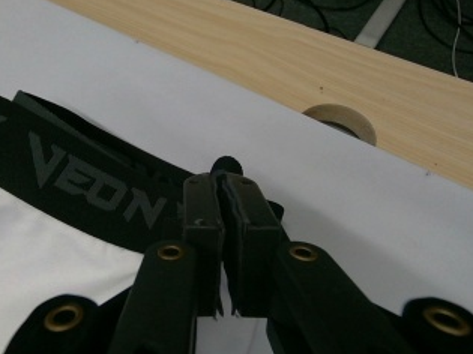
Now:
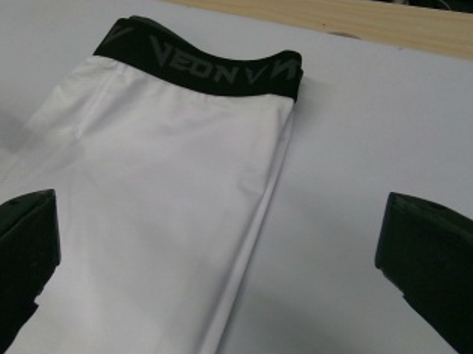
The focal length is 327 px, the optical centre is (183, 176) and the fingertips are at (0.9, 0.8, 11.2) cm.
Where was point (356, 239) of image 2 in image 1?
out of view
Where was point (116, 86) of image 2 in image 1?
out of view
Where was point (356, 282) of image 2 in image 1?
out of view
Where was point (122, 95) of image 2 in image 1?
out of view
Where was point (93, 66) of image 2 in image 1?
out of view
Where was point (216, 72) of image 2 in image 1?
[130, 202]
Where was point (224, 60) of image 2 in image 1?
[147, 182]
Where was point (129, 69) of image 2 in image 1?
out of view
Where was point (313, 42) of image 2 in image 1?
[303, 136]
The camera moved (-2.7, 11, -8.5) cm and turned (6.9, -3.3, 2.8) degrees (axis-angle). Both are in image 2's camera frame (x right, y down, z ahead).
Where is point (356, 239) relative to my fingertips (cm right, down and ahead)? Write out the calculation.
Same point in image 1: out of view, so can't triangulate
Estimated depth ~ 16.4 cm
Right of the camera = (x - centre x) * depth / focal length = (356 - 183) * 16.4 / 327 = 8.7 cm
Down from the camera = (y - centre y) * depth / focal length = (239 - 176) * 16.4 / 327 = 3.2 cm
Offset = (right, down, depth) - fingertips = (8.7, 3.2, 16.4) - (0.9, 0.8, 11.2) = (7.8, 2.4, 5.2) cm
Between the fingers? no
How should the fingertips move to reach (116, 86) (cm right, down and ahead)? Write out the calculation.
Same point in image 1: out of view, so can't triangulate
Estimated depth ~ 23.0 cm
Right of the camera = (x - centre x) * depth / focal length = (116 - 183) * 23.0 / 327 = -4.7 cm
Down from the camera = (y - centre y) * depth / focal length = (86 - 176) * 23.0 / 327 = -6.3 cm
Offset = (right, down, depth) - fingertips = (-4.7, -6.3, 23.0) - (0.9, 0.8, 11.2) = (-5.6, -7.1, 11.8) cm
Between the fingers? no
